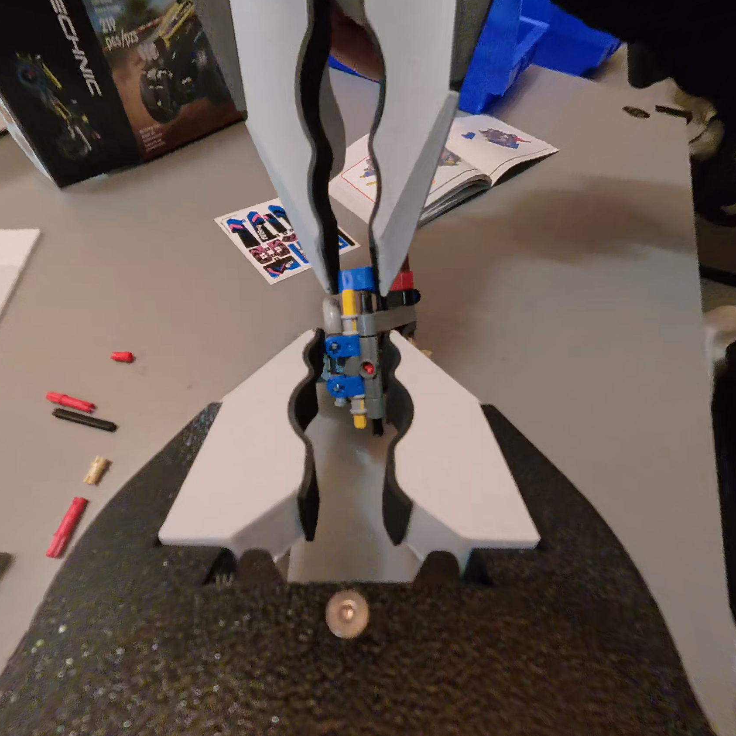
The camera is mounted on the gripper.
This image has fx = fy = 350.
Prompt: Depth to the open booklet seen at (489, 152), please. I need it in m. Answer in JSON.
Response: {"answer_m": 0.356}

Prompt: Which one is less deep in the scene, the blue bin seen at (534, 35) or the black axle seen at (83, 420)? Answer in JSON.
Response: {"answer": "black axle"}

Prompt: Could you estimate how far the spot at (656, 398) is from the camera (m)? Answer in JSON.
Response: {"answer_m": 0.229}

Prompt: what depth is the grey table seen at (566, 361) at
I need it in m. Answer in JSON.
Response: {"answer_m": 0.237}

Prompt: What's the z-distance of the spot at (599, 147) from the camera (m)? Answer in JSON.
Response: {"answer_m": 0.421}

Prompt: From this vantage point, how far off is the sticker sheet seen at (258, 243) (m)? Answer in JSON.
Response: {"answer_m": 0.260}

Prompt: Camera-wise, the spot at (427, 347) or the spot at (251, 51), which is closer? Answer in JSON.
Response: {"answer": "spot at (251, 51)"}

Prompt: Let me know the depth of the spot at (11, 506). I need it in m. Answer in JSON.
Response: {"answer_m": 0.147}

